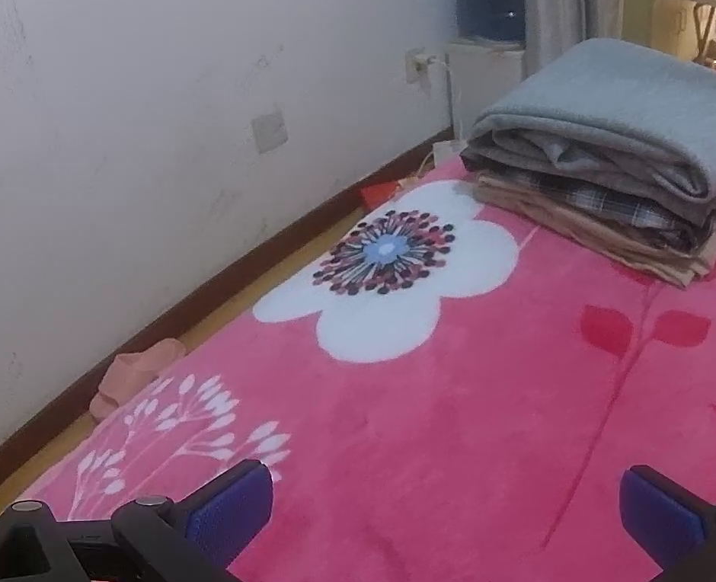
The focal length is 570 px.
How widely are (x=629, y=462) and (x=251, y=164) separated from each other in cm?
109.4

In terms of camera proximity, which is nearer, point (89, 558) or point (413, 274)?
point (89, 558)

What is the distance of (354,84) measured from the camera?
1352 mm

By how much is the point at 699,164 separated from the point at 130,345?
112.1 cm

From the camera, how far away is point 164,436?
15.08 inches

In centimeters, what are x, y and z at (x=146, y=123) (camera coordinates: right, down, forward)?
(-42.2, -32.8, 103.1)

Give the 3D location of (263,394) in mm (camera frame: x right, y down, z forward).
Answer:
(-69, 72, 399)

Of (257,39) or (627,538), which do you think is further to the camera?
(257,39)

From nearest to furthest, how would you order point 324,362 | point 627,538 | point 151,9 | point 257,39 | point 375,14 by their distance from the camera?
point 627,538, point 324,362, point 151,9, point 257,39, point 375,14

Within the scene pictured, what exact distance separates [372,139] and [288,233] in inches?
13.34

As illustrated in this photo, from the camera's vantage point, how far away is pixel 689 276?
0.42 meters

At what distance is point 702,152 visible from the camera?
1.225ft

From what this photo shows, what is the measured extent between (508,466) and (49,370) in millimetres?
1042

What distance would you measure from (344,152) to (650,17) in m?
1.12

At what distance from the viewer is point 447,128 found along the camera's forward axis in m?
1.66

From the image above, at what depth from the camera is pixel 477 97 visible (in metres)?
1.55

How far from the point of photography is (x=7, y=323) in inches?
37.58

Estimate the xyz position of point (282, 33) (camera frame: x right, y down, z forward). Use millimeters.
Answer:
(-182, -563, 1156)

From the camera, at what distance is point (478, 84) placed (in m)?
1.52

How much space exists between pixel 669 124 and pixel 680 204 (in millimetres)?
70

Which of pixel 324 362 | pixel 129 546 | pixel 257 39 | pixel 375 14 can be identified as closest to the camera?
pixel 129 546

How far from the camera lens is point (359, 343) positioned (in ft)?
1.38
